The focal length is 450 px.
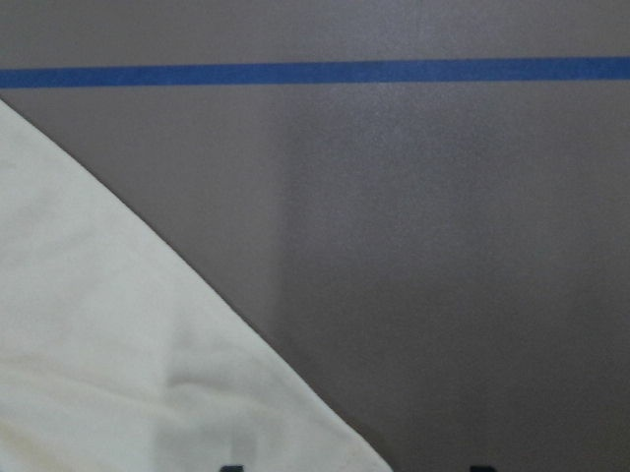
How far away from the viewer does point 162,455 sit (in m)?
0.163

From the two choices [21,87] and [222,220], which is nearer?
[222,220]

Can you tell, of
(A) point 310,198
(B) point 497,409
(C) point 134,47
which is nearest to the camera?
(B) point 497,409

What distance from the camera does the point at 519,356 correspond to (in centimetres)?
16.0

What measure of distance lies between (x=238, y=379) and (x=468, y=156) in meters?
0.122

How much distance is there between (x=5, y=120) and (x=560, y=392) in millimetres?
257

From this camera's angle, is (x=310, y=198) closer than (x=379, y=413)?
No

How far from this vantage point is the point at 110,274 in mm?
185

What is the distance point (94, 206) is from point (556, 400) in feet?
0.634

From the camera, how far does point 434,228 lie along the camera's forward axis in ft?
0.570

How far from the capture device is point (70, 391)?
0.570 feet

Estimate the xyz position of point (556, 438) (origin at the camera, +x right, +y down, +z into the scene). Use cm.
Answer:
(8.1, 6.8, 15.2)

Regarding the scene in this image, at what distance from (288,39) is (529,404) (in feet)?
0.571

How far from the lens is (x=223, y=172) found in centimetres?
19.0

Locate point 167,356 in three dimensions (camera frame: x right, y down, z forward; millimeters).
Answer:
(-56, 46, 173)

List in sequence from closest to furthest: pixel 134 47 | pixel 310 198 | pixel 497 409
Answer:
pixel 497 409, pixel 310 198, pixel 134 47

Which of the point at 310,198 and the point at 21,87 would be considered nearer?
the point at 310,198

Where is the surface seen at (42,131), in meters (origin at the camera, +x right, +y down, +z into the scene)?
(-0.124, -0.047, 0.207)

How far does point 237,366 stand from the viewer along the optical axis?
16.9 cm

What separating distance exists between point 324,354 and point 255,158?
0.084m

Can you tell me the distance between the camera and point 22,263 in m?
0.191

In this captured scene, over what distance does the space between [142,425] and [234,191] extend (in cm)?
9.5

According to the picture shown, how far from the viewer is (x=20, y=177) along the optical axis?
0.201 m
